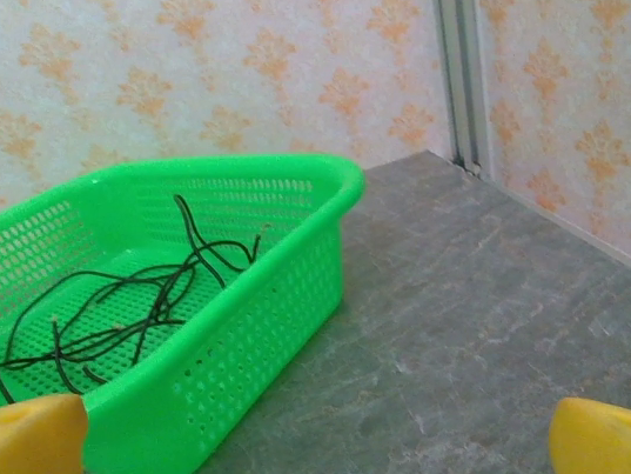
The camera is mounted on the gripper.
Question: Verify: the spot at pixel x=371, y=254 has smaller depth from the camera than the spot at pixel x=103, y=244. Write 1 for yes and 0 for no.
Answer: 1

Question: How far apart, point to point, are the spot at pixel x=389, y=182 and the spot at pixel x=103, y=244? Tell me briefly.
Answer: Estimated: 32.7 centimeters.

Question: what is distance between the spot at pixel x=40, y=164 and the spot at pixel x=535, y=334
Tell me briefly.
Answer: Roughly 50.9 centimeters in a straight line.

